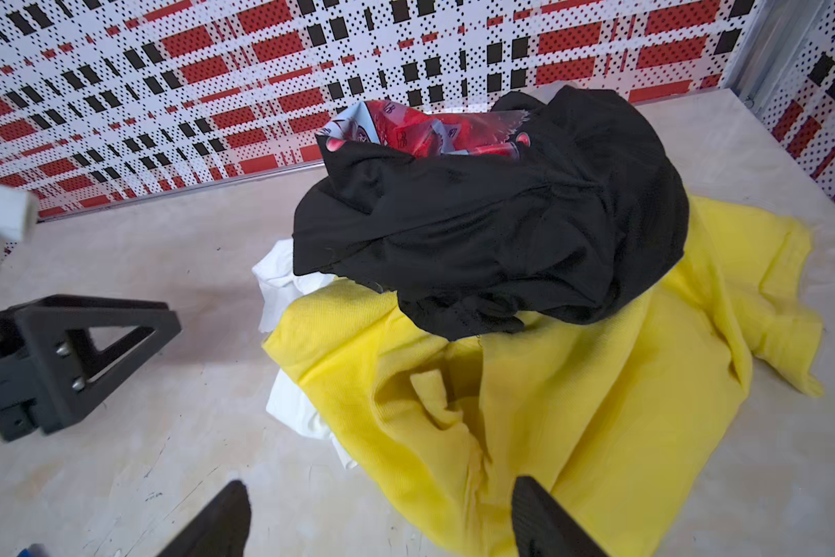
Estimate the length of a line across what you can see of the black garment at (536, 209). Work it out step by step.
True size ≈ 23.2 cm
Edge pixels: (292, 239), (684, 191)
Apparent size = √((684 − 292)² + (239 − 191)²) = 395 px
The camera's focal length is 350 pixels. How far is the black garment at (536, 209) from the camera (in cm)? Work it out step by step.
Distance from the camera = focal length × true size / apparent size = 350 × 23.2 / 395 = 20.6 cm
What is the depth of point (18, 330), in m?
0.208
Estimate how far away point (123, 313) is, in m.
0.227
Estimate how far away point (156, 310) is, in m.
0.243
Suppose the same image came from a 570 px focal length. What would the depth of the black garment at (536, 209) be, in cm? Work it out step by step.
Distance from the camera = focal length × true size / apparent size = 570 × 23.2 / 395 = 33.5 cm
